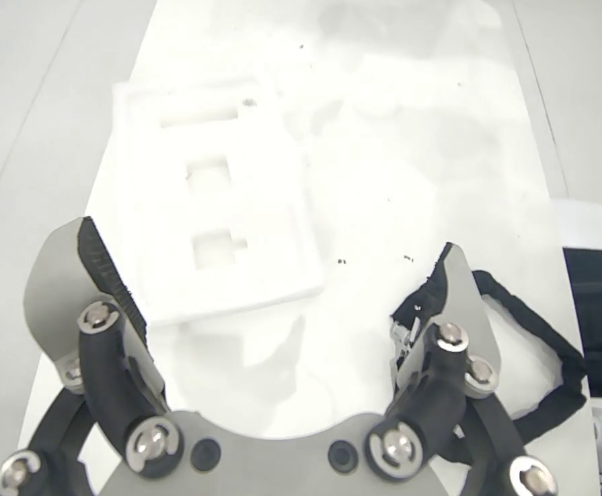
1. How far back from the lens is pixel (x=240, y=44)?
About 467 millimetres from the camera.
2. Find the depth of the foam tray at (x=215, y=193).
I'd estimate 355 millimetres.
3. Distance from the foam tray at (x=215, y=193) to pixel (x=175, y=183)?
Roughly 47 millimetres.
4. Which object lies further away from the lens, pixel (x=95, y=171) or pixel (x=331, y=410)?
I'd go with pixel (x=95, y=171).
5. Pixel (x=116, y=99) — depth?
Depth: 364 millimetres.
